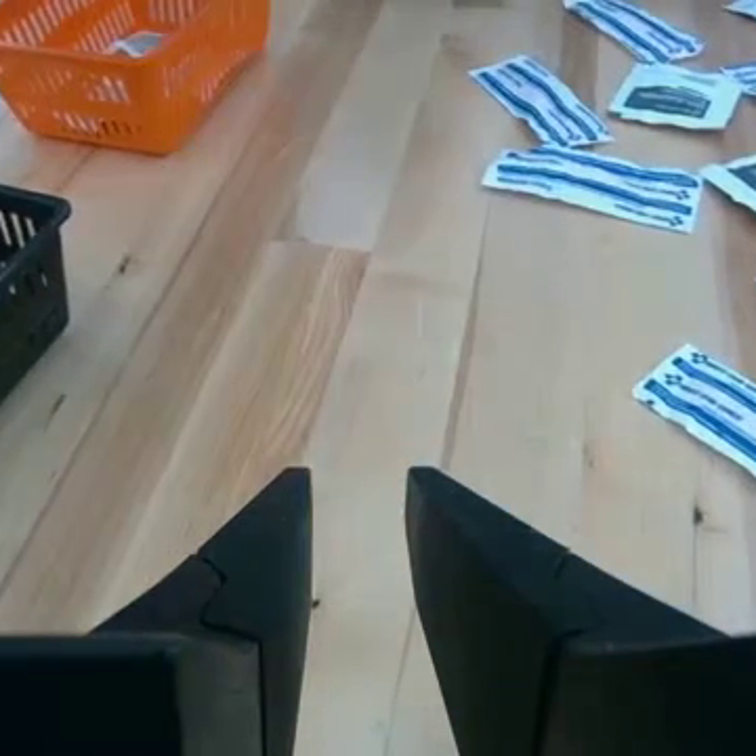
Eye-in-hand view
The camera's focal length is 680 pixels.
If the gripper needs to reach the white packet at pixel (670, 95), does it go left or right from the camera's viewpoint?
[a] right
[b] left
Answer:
[a] right
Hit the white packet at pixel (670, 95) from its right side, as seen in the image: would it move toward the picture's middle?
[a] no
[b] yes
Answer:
[b] yes
